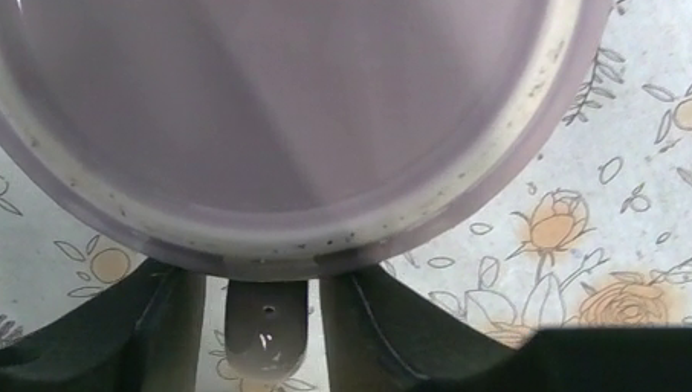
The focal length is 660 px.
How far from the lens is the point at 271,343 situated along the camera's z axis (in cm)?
11.8

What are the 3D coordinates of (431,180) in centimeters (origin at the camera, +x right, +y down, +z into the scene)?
(1.3, -0.2, 10.2)

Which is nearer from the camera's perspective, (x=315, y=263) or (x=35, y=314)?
(x=315, y=263)

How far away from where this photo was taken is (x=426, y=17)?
0.310 ft

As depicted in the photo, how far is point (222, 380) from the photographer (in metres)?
0.214

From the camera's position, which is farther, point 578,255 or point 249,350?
point 578,255

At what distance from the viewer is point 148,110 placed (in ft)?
0.316

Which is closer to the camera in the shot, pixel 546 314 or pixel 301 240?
pixel 301 240

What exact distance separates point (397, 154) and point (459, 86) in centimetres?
1.4

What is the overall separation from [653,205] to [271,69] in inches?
5.70

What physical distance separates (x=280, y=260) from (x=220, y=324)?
110 millimetres

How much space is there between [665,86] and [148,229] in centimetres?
15.0

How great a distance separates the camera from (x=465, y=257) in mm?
202

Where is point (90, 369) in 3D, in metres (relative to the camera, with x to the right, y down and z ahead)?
(-0.025, 0.017, 0.063)

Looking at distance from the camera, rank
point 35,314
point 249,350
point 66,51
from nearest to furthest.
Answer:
point 66,51 < point 249,350 < point 35,314

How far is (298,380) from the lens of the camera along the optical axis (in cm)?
21.6

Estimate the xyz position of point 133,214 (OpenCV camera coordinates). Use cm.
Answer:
(-3.4, 0.3, 10.1)

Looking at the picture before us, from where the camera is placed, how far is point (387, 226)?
104 mm

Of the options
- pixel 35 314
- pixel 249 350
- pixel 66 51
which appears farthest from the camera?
pixel 35 314

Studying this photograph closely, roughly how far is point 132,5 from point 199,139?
0.073 feet

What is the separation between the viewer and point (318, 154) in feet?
0.330

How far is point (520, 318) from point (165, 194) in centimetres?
14.1

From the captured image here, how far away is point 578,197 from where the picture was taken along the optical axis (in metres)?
0.198
